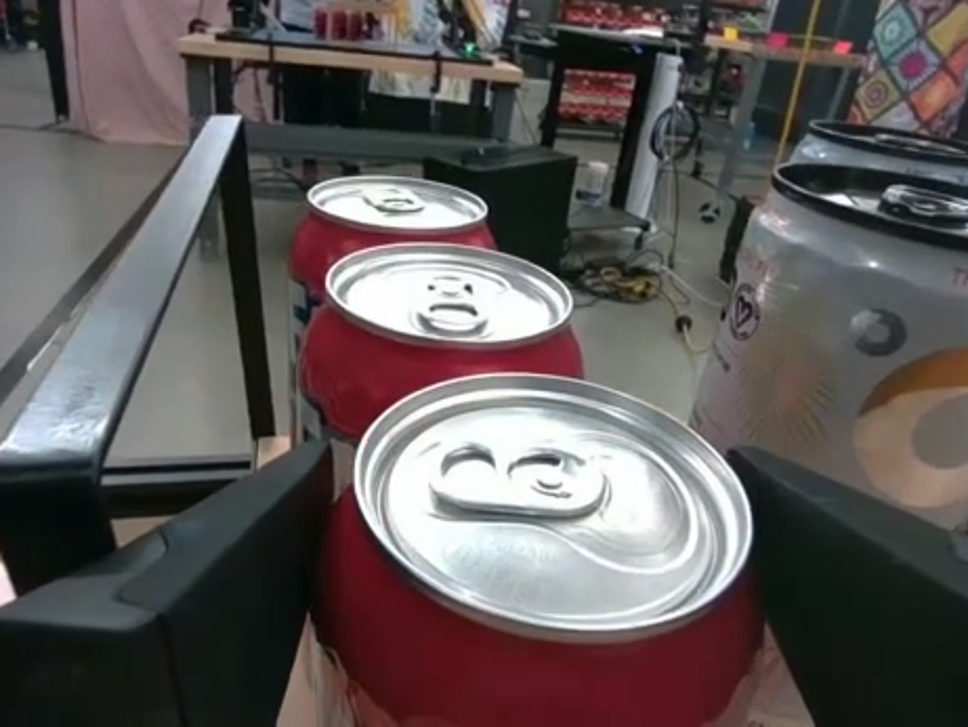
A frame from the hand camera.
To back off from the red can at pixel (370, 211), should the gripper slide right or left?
right
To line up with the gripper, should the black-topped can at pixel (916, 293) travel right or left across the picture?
left
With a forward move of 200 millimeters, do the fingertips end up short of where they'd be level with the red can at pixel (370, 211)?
no
